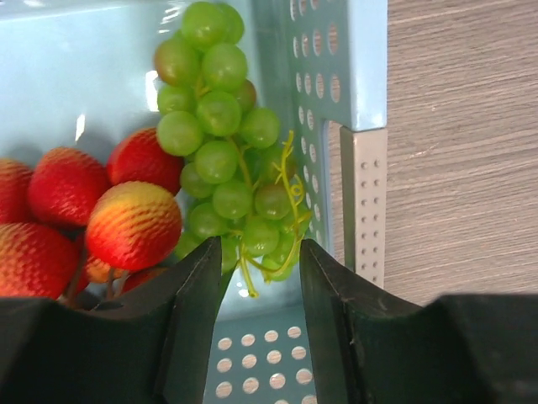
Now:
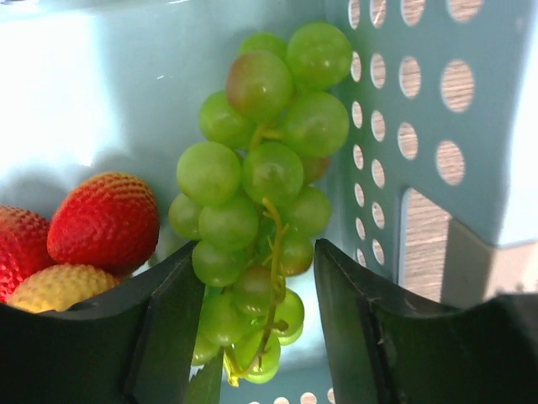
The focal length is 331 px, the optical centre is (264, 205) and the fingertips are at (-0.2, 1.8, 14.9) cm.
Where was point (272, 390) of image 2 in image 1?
[264, 325]
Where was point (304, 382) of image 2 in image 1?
[290, 319]
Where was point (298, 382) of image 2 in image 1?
[286, 319]
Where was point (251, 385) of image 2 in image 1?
[246, 322]
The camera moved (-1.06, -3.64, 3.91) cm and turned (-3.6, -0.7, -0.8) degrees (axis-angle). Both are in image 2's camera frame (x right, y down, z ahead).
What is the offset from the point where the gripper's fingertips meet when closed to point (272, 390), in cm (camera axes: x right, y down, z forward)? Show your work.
Same point in image 1: (264, 325)
Lens distortion: small
Corrected for the turn = (264, 325) rotated by (3.6, 0.7, 0.8) degrees = (267, 302)
Parallax in y = 302 − 390 = -88 px
Pixels from centre = 302 − 205 = 97 px
Depth = (focal length × move down − pixels from centre × move ahead) / parallax = (331 × (-3.64) − 97 × 3.91) / (-88) = (-1204.84 − 379.27) / (-88) = -1584.11 / (-88) = 18.0 cm
Right of the camera = (x − centre x) × depth / focal length = (272 − 264) × 18.0 / 331 = 0.4 cm
Down from the camera = (y − centre y) × depth / focal length = (390 − 205) × 18.0 / 331 = 10.1 cm
From the fingertips = (right, down, depth) − fingertips = (0.4, 10.1, 18.0) − (-0.2, 1.8, 14.9) = (0.6, 8.3, 3.1) cm
Between the fingers? no
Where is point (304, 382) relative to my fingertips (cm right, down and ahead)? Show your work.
Same point in image 1: (290, 319)
Lens distortion: small
Corrected for the turn = (290, 319) rotated by (3.6, 0.7, 0.8) degrees = (292, 297)
Parallax in y = 297 − 382 = -85 px
Pixels from centre = 297 − 205 = 92 px
Depth = (focal length × move down − pixels from centre × move ahead) / parallax = (331 × (-3.64) − 92 × 3.91) / (-85) = (-1204.84 − 359.72) / (-85) = -1564.56 / (-85) = 18.4 cm
Right of the camera = (x − centre x) × depth / focal length = (304 − 264) × 18.4 / 331 = 2.2 cm
Down from the camera = (y − centre y) × depth / focal length = (382 − 205) × 18.4 / 331 = 9.8 cm
From the fingertips = (right, down, depth) − fingertips = (2.2, 9.8, 18.4) − (-0.2, 1.8, 14.9) = (2.4, 8.0, 3.5) cm
Between the fingers? no
